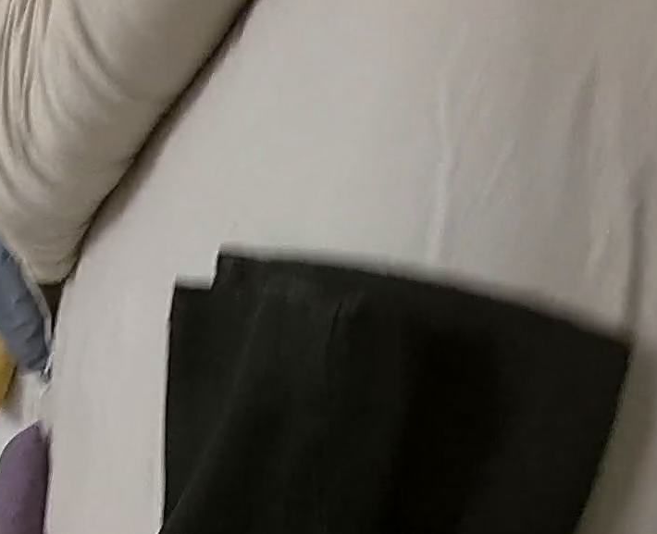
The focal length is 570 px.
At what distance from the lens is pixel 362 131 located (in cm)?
22.6

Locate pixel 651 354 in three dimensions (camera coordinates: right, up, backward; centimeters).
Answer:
(6.9, -1.5, -10.7)

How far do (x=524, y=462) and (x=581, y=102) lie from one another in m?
0.093

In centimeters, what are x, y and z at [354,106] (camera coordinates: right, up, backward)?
(1.1, 6.8, -23.5)

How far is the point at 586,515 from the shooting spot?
105 mm

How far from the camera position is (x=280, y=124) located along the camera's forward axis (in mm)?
298

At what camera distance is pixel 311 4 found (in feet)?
0.984

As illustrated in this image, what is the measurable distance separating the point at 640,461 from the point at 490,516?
3.7cm

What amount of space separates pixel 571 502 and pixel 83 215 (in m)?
0.687

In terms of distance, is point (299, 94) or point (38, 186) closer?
point (299, 94)

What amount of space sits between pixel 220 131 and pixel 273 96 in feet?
0.267

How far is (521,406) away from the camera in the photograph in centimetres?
12.2

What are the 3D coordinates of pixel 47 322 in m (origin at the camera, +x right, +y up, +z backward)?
(-0.601, -0.098, -1.118)

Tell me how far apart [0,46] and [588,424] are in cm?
60.3

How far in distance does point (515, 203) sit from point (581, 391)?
58mm

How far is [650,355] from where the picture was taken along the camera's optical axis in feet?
0.350

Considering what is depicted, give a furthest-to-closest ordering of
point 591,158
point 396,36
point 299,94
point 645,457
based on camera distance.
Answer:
point 299,94
point 396,36
point 591,158
point 645,457

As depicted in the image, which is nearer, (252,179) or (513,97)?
(513,97)

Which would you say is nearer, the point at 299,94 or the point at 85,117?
the point at 299,94

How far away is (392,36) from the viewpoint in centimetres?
22.2

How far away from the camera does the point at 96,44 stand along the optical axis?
0.416 metres

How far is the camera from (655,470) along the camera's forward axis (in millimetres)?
96

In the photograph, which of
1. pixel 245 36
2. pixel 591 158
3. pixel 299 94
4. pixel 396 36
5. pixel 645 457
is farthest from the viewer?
pixel 245 36
